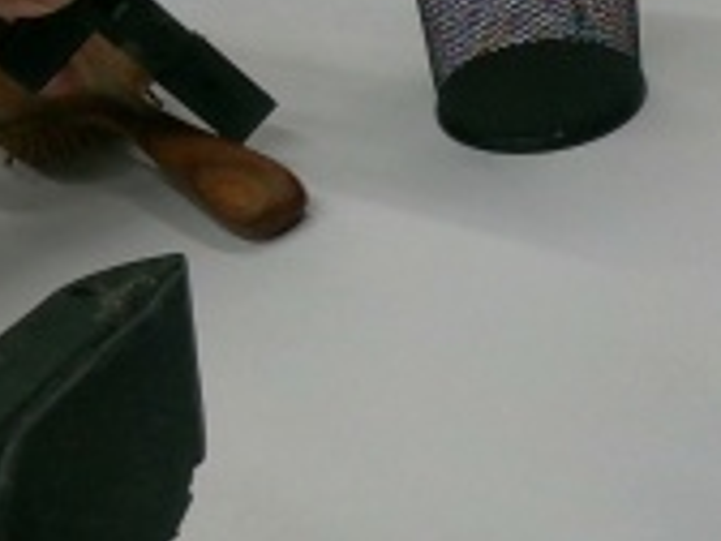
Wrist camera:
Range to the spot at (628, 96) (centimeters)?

33.2 cm

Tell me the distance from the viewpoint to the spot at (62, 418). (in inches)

2.8 in

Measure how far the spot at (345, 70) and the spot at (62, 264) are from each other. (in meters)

0.152 m

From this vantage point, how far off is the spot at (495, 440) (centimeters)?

23.1 cm

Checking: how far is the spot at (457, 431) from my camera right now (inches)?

9.3 in

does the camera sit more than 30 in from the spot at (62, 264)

no

